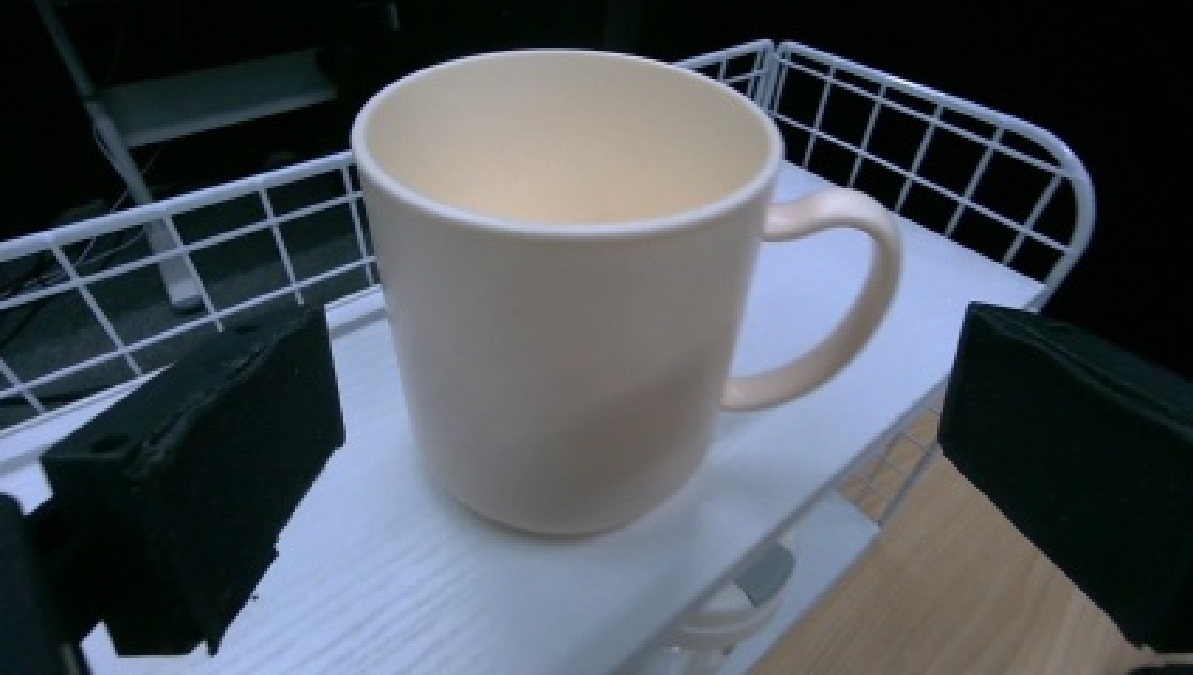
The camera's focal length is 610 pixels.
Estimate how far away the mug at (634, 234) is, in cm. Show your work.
Physical span ~ 10.4 cm
Opposite edges: (596, 52), (686, 479)
Apparent span = sqrt((686 - 596)**2 + (479 - 52)**2) = 436 px
Depth = focal length * physical span / apparent span = 610 * 10.4 / 436 = 14.6 cm
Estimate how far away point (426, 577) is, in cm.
14.0
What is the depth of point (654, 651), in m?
0.14
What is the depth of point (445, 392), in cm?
12.1
